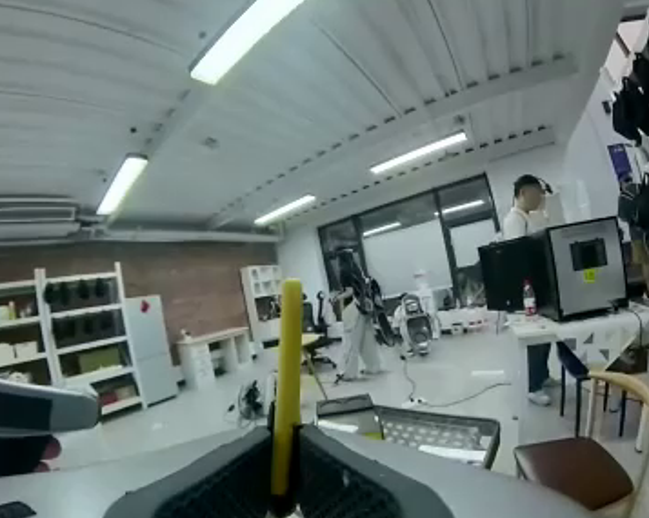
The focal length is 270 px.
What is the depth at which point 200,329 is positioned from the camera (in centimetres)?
430.4

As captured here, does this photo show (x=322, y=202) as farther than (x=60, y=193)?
Yes

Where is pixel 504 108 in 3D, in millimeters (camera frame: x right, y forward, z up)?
(2216, 2960, 1864)

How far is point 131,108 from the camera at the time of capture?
177.5 centimetres

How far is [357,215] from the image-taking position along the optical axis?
17.806 ft

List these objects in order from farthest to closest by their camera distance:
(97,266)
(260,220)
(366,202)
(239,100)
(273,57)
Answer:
(366,202) → (260,220) → (97,266) → (239,100) → (273,57)

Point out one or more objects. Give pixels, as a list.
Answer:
- thin yellow stick (286, 362)

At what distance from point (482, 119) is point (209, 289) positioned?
4955 millimetres

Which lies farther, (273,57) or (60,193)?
(60,193)

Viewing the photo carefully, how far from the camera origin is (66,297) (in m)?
2.31

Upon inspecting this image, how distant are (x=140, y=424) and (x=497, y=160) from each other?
19.883 feet

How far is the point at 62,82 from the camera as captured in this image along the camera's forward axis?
1237 mm

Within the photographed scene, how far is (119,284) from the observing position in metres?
2.92

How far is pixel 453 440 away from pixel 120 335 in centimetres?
370.3

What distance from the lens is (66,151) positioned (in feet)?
6.00

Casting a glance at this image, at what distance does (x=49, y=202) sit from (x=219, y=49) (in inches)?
108.12

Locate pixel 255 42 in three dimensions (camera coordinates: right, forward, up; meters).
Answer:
(-0.321, 1.245, 1.151)

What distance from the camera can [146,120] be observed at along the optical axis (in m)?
1.98
